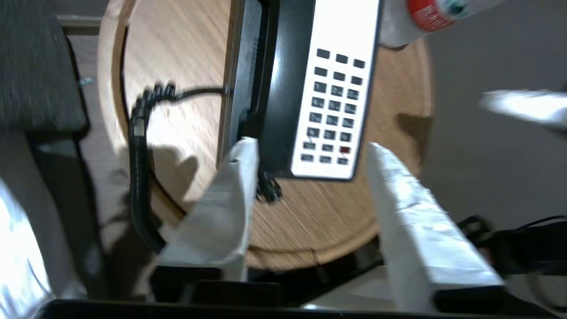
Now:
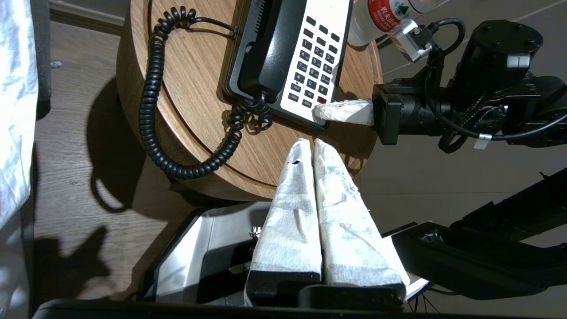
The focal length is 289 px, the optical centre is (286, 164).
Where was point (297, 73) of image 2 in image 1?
[309, 128]
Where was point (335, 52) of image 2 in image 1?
[359, 84]
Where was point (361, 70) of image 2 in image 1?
[401, 75]
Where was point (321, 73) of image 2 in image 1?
[342, 117]
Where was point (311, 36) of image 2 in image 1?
[324, 74]
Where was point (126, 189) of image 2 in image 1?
hidden
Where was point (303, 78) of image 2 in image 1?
[318, 131]
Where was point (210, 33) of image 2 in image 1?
[199, 97]
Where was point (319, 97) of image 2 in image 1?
[340, 147]
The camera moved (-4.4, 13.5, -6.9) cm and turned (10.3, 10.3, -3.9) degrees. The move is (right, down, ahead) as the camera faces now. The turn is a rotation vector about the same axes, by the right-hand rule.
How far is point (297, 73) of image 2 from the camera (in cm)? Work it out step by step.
Same point in image 1: (309, 128)
Lens distortion: small
Corrected for the turn = (309, 128) rotated by (-10.3, -10.3, 3.9) degrees = (257, 180)
Disparity in y = 180 - 73 = 107 px
Pixels from centre = 180 - 164 = 16 px
Depth = (focal length * move down - pixels from centre * move ahead) / disparity = (289 * 13.5 - 16 * (-6.9)) / 107 = (3901.5 - (-110.4)) / 107 = 4011.9 / 107 = 37.5 cm
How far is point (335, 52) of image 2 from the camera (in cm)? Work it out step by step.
Same point in image 1: (359, 84)
Lens distortion: small
Corrected for the turn = (359, 84) rotated by (-10.3, -10.3, 3.9) degrees = (307, 142)
Disparity in y = 142 - 52 = 90 px
Pixels from centre = 142 - 164 = -22 px
Depth = (focal length * move down - pixels from centre * move ahead) / disparity = (289 * 13.5 - (-22) * (-6.9)) / 90 = (3901.5 - 151.8) / 90 = 3749.7 / 90 = 41.7 cm
